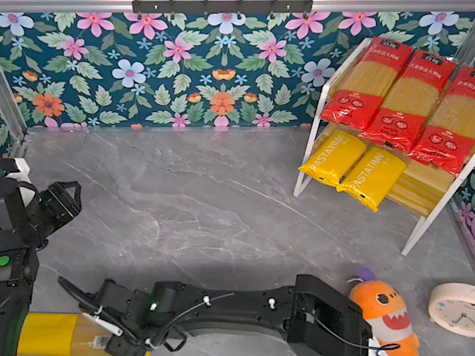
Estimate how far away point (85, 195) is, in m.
1.094
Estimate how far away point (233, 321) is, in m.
0.553
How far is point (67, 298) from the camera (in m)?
0.644
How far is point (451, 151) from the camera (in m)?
0.705
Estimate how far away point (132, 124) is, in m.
1.258
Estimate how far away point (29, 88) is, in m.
1.165
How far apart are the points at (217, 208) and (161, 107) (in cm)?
34.6
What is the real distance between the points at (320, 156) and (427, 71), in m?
0.266
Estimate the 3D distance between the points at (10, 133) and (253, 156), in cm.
71.7
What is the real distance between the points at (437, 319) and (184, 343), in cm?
53.7
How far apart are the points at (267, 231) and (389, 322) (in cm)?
32.4
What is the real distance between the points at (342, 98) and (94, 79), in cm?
65.3
